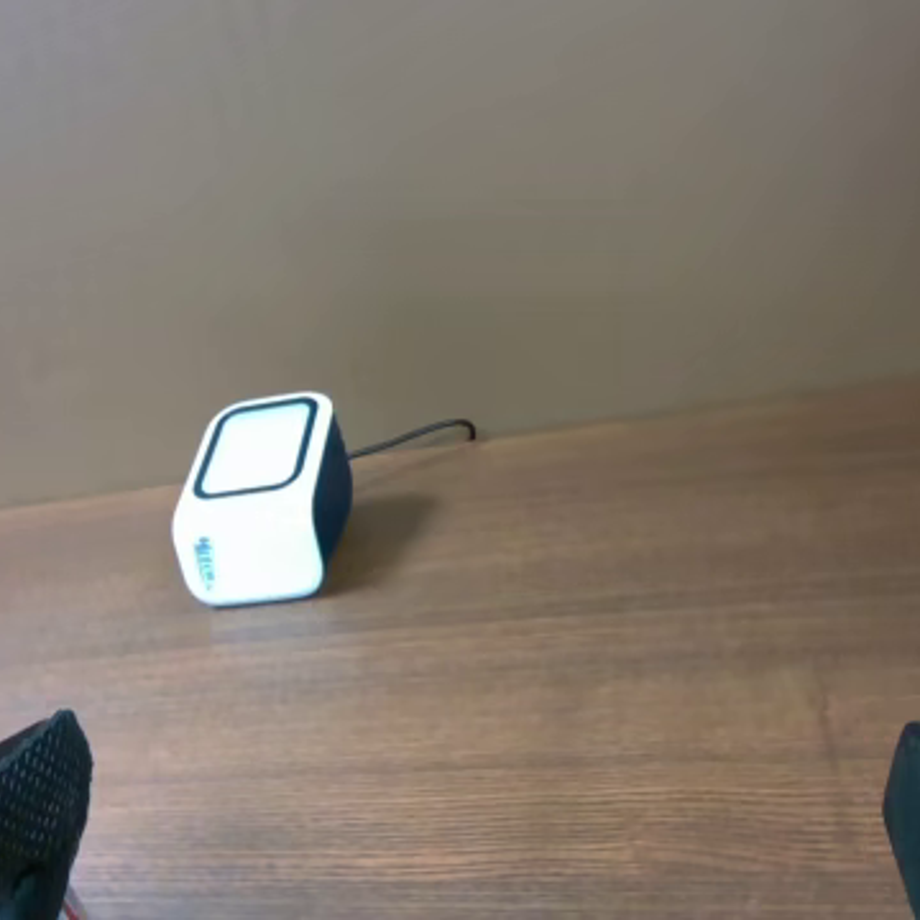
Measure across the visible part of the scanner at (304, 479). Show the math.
Actual size ≈ 11.0 cm
Edges: (233, 407), (346, 522)
Size in the image = sqrt((346 - 233)^2 + (522 - 407)^2) = 161 px
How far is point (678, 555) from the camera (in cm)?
45.6
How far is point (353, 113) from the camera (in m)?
0.55
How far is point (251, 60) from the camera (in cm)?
54.3
